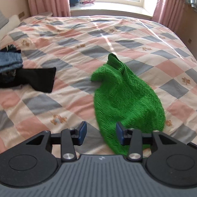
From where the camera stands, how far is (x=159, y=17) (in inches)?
53.16

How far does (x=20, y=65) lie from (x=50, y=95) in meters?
0.318

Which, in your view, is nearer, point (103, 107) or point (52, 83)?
point (103, 107)

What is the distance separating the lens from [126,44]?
765 mm

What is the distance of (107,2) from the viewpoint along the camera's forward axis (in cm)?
170.5

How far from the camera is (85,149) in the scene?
0.404 m

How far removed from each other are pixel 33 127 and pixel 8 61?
46.6 cm

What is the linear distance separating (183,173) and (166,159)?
0.053 feet

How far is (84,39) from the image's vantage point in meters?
0.779

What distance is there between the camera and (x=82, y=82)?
0.585 m

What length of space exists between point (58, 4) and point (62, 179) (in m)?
1.968

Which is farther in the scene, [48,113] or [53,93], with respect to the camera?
[53,93]

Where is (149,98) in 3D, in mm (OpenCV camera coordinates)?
(230, 0, 471)

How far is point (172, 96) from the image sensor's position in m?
0.523

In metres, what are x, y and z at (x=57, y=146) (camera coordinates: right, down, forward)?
(-0.163, 0.191, 0.402)

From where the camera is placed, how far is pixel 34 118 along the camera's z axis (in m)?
0.449

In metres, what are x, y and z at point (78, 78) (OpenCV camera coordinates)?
(-0.110, -0.107, 0.596)

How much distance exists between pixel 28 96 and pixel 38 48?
1.468 ft

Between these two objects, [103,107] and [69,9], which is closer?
[103,107]

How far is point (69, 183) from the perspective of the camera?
0.041 metres

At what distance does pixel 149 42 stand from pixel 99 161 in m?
0.974

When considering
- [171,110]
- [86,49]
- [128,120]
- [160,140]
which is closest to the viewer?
[160,140]

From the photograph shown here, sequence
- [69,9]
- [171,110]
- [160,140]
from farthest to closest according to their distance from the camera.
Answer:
[69,9]
[171,110]
[160,140]
